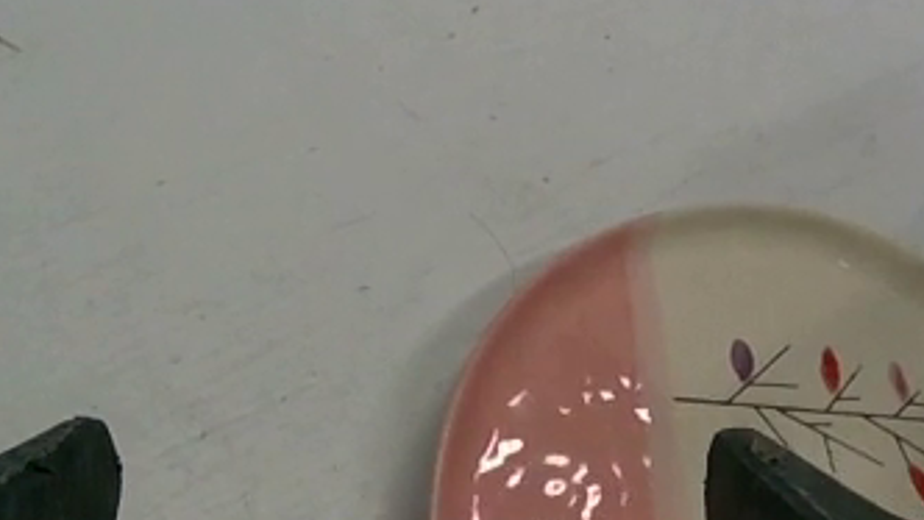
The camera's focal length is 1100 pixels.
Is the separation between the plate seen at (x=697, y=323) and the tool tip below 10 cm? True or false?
False
